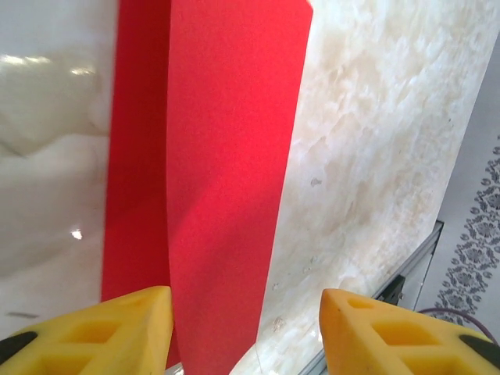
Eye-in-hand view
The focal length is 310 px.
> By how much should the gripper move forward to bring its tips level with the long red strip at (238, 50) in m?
0.066m ahead.
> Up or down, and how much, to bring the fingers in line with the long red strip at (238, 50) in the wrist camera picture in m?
Moving 0.068m up aligns it.
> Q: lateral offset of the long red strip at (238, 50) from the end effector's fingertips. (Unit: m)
Looks like 0.004m to the left.
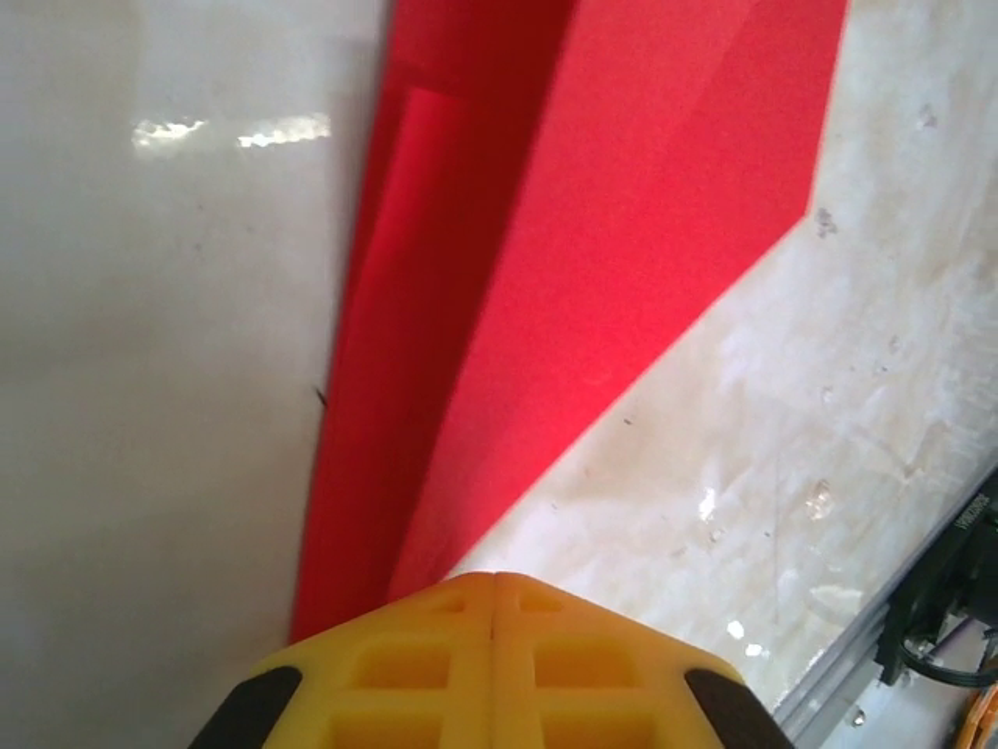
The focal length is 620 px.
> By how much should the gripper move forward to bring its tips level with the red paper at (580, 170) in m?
0.022m ahead.
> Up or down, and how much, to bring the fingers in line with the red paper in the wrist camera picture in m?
Moving 0.060m up aligns it.
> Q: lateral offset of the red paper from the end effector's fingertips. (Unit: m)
Looks like 0.012m to the right.
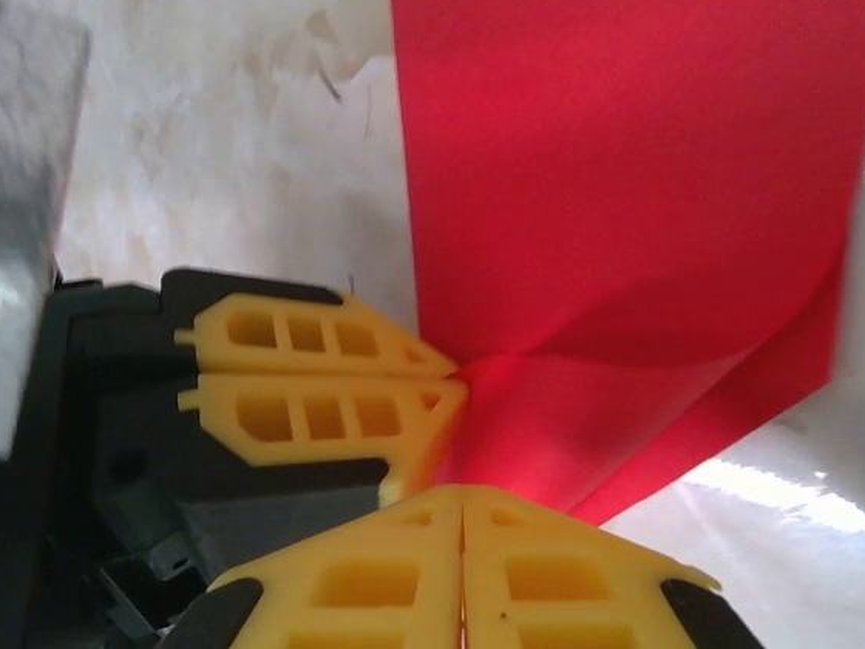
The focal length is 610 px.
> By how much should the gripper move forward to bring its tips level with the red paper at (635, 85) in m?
0.045m ahead.
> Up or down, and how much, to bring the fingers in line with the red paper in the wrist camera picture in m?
Moving 0.057m up aligns it.
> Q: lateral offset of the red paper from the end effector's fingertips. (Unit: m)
Looks like 0.031m to the right.
